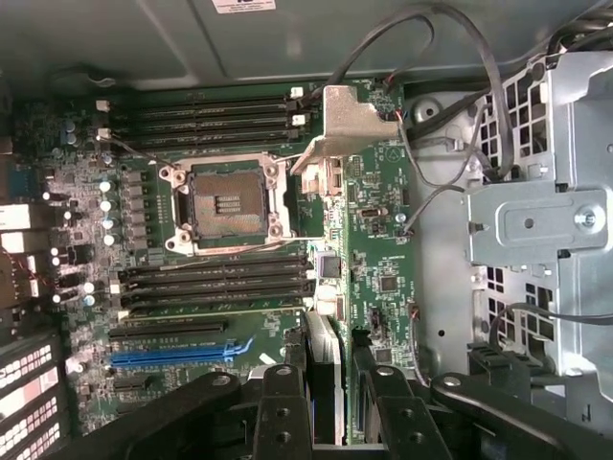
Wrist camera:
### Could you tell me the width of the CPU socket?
8.6 cm

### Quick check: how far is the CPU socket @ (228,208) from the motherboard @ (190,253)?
4.6 cm

